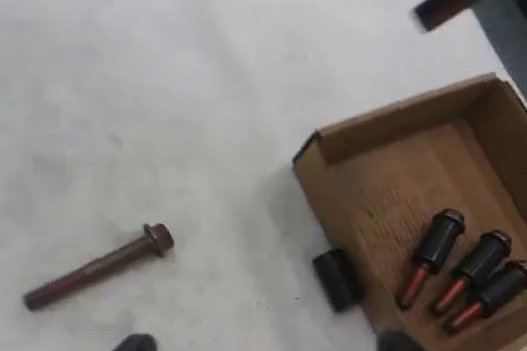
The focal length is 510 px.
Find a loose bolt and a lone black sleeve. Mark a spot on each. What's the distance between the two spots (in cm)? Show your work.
Loose bolt: at (100, 266), depth ≈ 25.2 cm
Lone black sleeve: at (336, 280), depth ≈ 28.6 cm
Difference across the image ≈ 12.0 cm
Depth difference = 28.6 - 25.2 = 3.4 cm
Total distance = √(difference across the image² + depth difference²) = √(12.0² + 3.4²) = 12.5 cm
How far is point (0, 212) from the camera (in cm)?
25.6
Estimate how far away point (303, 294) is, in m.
0.292
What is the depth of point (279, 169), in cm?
31.5
